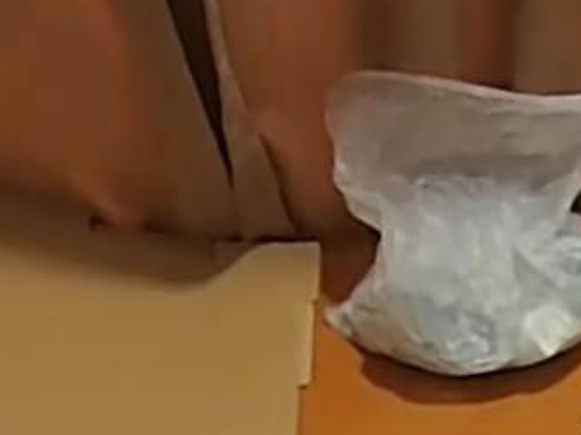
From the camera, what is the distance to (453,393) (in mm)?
875

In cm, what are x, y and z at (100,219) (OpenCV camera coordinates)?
(-13.9, 0.1, 95.7)

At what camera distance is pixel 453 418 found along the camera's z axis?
86.2cm

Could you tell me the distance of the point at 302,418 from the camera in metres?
0.866

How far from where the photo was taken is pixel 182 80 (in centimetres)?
80.5

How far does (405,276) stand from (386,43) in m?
0.163

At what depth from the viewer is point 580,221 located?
86.7 centimetres

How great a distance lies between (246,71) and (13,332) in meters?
0.238

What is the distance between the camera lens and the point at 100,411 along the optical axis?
0.855 metres

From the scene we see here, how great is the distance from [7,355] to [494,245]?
0.335 meters

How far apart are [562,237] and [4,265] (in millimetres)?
394

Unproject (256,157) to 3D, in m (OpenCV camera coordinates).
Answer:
(-0.023, -0.043, 0.889)

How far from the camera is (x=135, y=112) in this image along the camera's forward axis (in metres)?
0.855

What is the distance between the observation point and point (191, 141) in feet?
2.797

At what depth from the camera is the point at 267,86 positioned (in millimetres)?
867

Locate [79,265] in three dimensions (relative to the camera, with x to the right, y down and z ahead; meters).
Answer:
(-0.151, 0.035, 0.933)

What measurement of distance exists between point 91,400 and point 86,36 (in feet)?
0.792

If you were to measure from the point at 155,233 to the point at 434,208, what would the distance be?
0.745 feet
